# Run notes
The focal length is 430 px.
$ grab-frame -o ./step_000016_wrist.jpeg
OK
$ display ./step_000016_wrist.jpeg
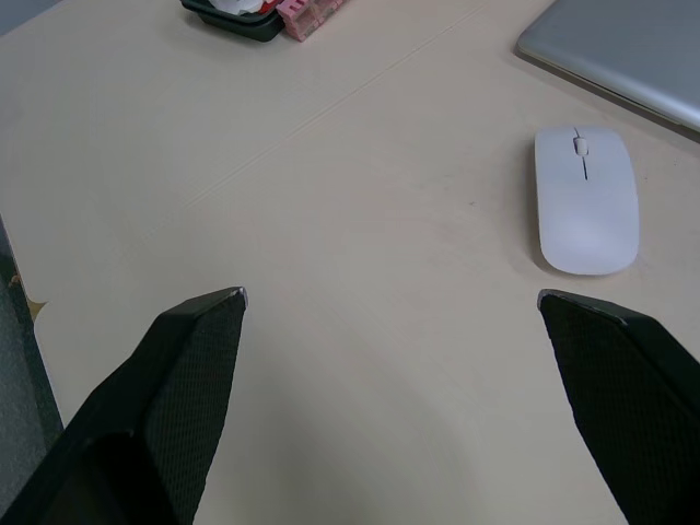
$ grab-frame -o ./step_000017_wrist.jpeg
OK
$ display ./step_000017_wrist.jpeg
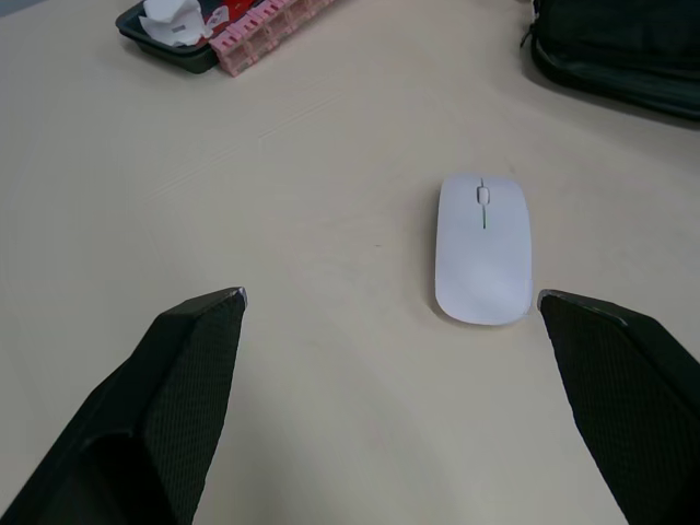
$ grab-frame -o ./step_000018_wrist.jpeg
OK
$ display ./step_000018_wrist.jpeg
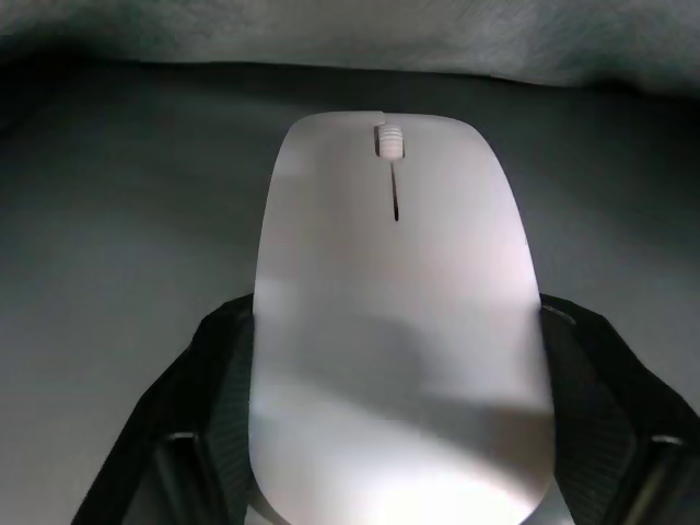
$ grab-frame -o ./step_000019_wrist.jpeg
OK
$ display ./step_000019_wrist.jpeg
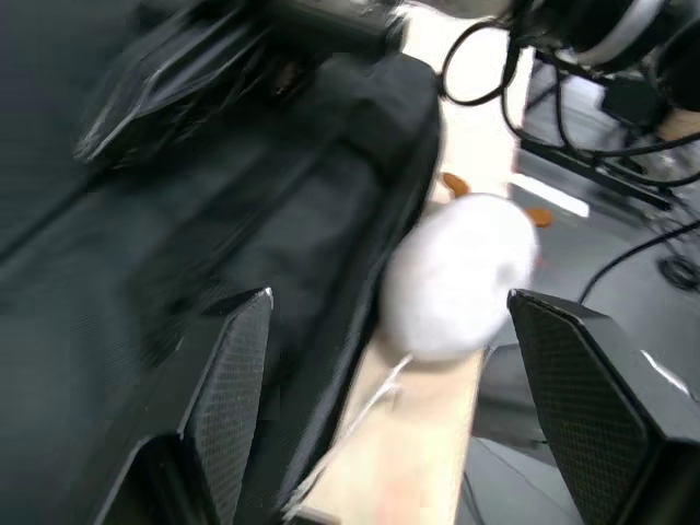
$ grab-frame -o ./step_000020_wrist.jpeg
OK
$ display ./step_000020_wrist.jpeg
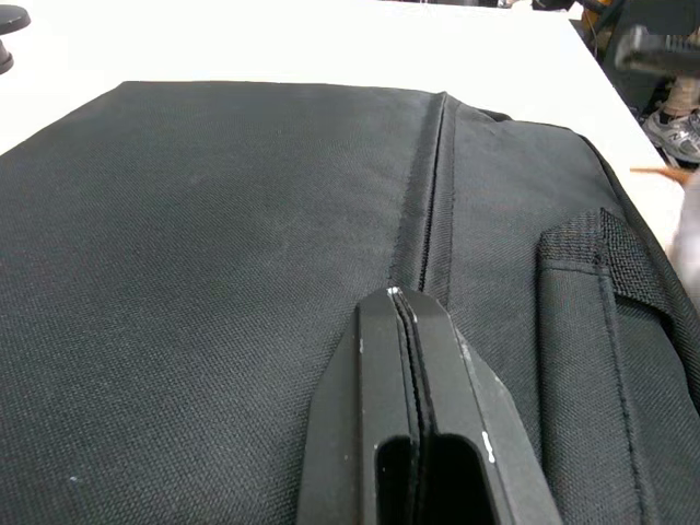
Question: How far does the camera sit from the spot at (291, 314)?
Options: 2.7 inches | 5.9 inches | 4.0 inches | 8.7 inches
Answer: 4.0 inches

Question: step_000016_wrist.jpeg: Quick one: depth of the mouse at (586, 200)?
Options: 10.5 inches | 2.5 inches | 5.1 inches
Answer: 10.5 inches

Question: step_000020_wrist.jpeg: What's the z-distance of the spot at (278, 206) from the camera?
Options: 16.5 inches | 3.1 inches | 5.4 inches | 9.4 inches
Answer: 5.4 inches

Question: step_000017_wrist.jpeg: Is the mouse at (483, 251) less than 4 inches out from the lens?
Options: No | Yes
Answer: No

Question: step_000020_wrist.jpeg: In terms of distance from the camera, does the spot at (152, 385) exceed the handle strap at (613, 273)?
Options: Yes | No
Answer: No

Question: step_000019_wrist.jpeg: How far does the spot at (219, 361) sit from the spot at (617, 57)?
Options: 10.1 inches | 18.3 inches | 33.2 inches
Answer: 10.1 inches

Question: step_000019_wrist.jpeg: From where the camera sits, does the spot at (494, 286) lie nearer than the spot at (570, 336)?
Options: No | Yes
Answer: No

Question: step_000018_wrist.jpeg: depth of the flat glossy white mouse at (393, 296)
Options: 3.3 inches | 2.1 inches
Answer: 3.3 inches

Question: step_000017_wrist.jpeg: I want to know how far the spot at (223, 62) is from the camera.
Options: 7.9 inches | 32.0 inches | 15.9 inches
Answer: 15.9 inches

